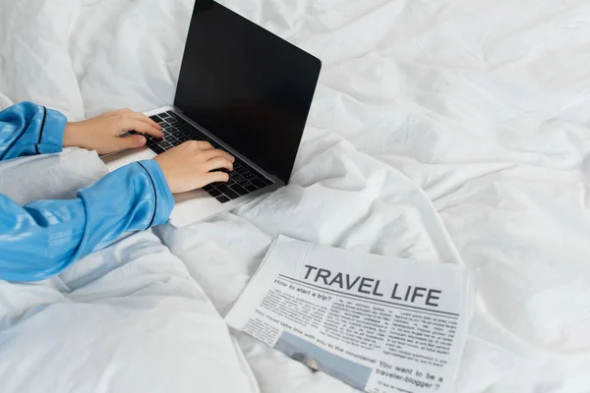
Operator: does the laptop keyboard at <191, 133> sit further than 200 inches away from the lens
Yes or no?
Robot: No
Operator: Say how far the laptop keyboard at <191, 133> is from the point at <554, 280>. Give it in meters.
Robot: 0.739
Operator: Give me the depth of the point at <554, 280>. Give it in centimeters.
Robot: 134.7
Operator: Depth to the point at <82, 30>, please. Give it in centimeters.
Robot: 189.6
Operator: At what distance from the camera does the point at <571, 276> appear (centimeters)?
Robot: 135.5
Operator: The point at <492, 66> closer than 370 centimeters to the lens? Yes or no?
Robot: Yes
